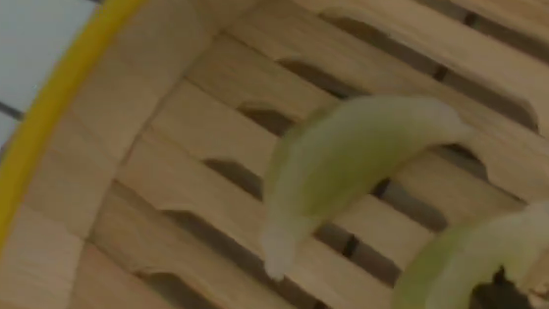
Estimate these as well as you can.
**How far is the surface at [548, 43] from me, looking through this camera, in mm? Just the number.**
196

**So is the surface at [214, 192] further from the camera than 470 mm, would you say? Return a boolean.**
False

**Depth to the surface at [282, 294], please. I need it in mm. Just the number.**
193

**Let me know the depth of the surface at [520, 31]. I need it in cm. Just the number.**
19.9

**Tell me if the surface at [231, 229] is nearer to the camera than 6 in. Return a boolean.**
False

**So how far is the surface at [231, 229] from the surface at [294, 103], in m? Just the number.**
0.031

